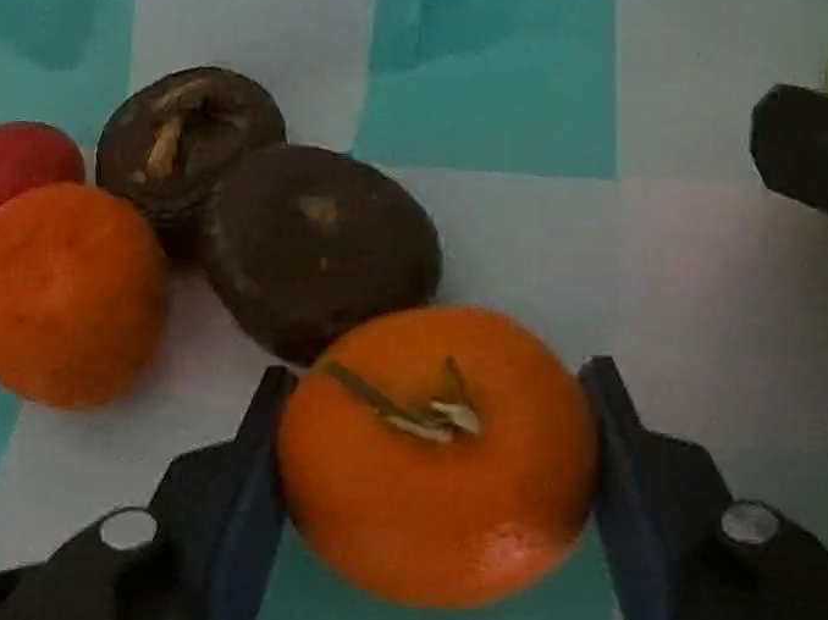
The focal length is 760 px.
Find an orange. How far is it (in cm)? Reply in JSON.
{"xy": [435, 447], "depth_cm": 9.0}
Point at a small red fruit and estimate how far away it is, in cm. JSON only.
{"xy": [21, 155], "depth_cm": 13.4}
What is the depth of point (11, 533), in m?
0.112
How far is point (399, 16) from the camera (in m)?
0.161
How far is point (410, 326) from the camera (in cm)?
10.4
